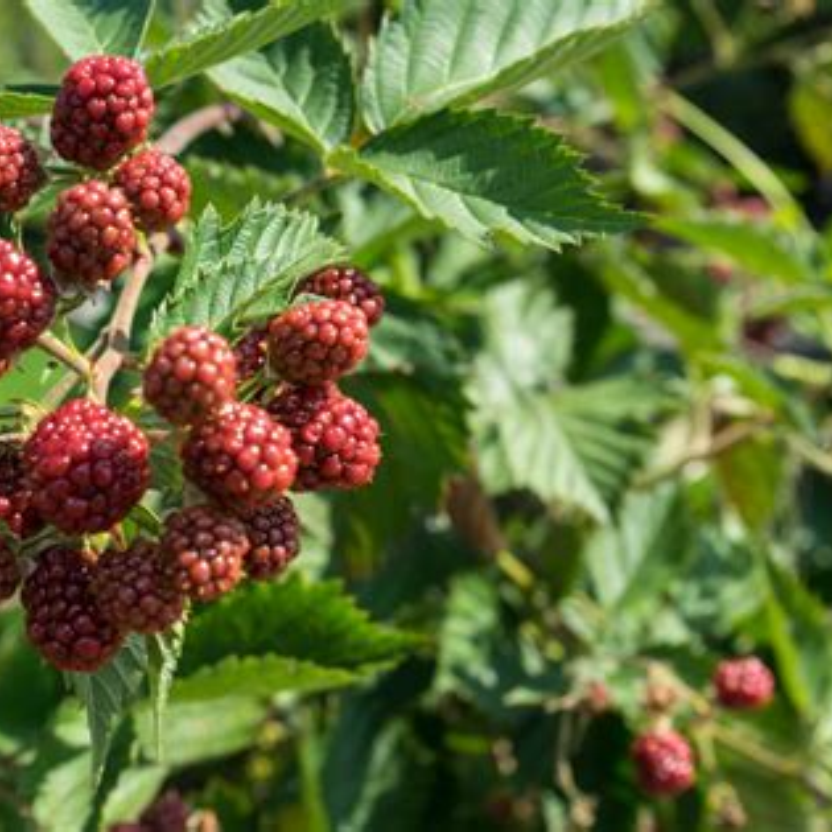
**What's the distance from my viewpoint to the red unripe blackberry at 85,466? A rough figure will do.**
363 mm

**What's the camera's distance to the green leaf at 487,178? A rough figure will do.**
440 mm

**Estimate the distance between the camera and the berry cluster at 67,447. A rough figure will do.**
365 mm

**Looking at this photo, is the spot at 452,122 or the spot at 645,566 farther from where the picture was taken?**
The spot at 645,566

